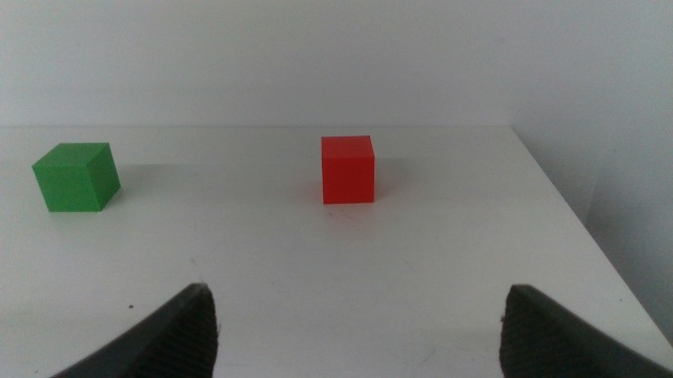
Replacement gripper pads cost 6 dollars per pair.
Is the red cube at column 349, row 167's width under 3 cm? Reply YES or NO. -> NO
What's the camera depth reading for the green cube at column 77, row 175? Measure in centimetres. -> 44.2
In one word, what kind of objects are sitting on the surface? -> Cubes
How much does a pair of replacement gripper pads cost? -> 6 dollars
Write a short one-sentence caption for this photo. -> A gripper faces a nearly empty white surface with a couple of blocks on it.
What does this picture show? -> Two colored blocks rest on a pale, flat surface in front of a plain wall, with a pair of dark gripper fingers at the bottom edge.
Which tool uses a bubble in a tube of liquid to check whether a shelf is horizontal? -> A spirit level
